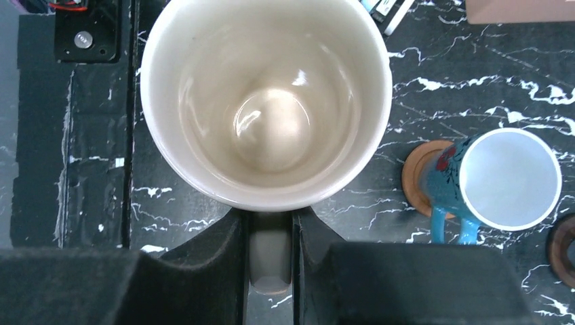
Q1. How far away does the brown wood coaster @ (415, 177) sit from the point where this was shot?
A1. 13.0 in

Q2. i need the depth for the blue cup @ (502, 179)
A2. 10.1 in

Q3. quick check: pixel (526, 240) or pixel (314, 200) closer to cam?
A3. pixel (314, 200)

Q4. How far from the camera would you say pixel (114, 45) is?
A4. 13.1 in

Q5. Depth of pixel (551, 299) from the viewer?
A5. 13.2 in

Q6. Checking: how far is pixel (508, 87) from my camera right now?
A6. 13.8 in

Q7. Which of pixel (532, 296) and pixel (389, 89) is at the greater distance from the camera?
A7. pixel (532, 296)

